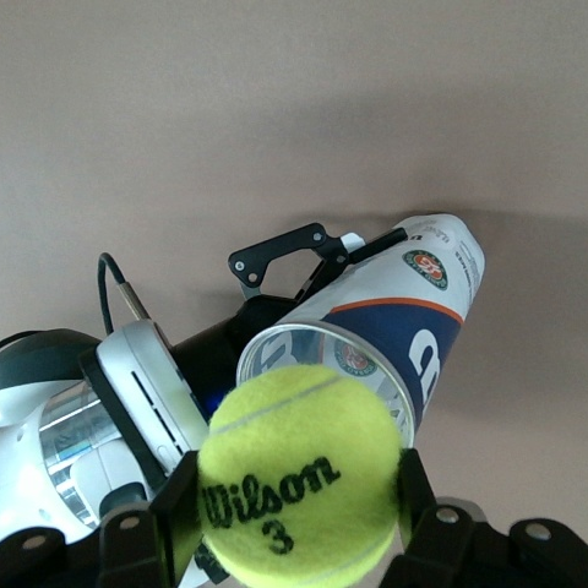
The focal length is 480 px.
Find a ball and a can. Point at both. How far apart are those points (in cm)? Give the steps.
Ball: pixel (300, 450), depth ≈ 12.9 cm
Can: pixel (385, 324), depth ≈ 19.8 cm
Difference in the image plane ≈ 4.3 cm
Depth difference = 19.8 − 12.9 = 6.9 cm
Total distance = √(difference in the image plane² + depth difference²) = √(4.3² + 6.9²) = 8.1 cm
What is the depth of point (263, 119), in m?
0.369
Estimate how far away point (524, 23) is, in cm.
27.5
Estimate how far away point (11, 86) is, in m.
0.451
